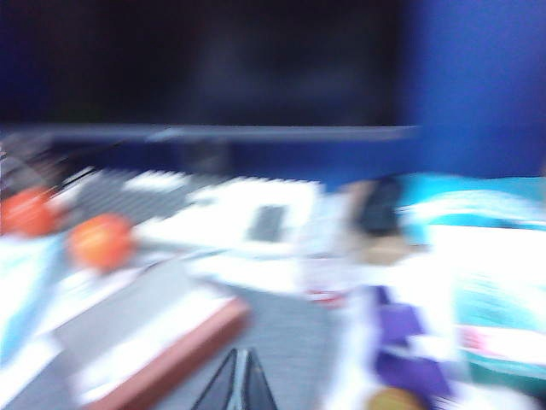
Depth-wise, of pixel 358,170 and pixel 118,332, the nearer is pixel 118,332.
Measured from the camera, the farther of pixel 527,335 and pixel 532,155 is pixel 532,155.
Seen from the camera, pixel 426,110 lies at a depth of 547 mm.
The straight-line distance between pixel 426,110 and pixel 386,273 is 237 mm.
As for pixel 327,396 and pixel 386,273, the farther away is pixel 386,273.
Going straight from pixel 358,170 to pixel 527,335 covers 361 mm.
